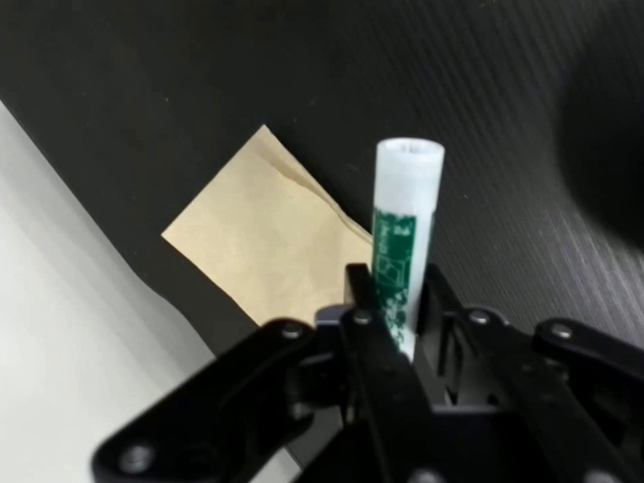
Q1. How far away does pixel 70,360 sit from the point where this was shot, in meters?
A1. 0.387 m

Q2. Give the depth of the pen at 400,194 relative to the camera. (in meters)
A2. 0.133 m

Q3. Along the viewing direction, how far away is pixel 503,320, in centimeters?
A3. 12.9 cm

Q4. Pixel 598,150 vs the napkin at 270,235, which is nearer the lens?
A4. pixel 598,150

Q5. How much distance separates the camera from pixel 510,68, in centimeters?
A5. 25.1 cm

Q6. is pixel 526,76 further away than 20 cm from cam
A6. yes

